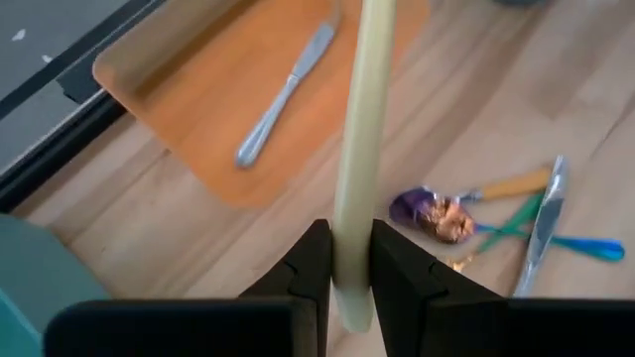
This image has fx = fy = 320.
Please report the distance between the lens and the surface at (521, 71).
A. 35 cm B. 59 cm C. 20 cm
A

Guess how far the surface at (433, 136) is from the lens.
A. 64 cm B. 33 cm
B

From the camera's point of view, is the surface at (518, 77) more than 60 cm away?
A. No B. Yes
A

